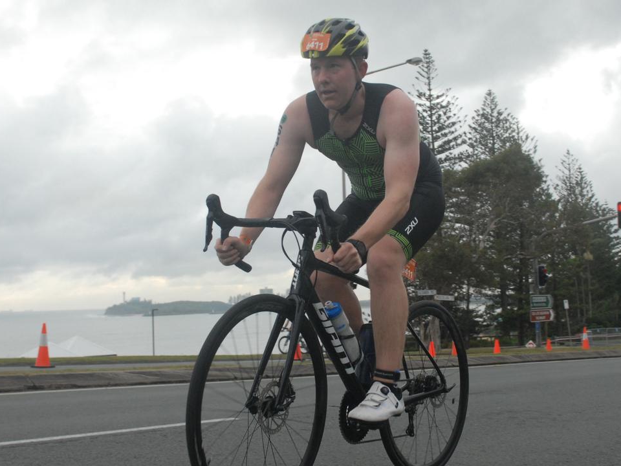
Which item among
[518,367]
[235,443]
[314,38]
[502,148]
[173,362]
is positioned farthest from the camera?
[502,148]

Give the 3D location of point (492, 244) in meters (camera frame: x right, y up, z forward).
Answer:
(12.91, -0.85, 54.56)

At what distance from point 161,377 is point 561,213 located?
1934 inches

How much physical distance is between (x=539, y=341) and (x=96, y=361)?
1916 cm

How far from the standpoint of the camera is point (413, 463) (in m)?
3.78

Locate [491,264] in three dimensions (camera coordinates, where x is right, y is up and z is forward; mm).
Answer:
(10755, -1858, 45622)

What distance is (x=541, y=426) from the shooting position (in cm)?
529

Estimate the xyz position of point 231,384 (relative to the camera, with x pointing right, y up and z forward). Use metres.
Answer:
(-0.29, -0.55, 2.84)

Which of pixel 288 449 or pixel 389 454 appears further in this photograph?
pixel 389 454

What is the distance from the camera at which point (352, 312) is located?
3582mm

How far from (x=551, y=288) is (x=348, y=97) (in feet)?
230

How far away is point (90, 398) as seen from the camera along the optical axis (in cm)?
732

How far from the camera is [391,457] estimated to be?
11.8 ft

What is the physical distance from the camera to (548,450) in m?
4.37

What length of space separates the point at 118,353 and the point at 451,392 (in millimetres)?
61068

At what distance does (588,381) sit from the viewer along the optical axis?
8.98 m

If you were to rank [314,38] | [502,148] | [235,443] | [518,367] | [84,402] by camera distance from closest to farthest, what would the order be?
1. [235,443]
2. [314,38]
3. [84,402]
4. [518,367]
5. [502,148]

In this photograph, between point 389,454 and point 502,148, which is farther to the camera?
point 502,148

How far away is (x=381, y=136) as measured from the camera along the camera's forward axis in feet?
11.7

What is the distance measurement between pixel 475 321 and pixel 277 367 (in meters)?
59.0

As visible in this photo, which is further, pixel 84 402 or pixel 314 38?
pixel 84 402

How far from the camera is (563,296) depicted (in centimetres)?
7253

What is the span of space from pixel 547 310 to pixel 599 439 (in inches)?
997
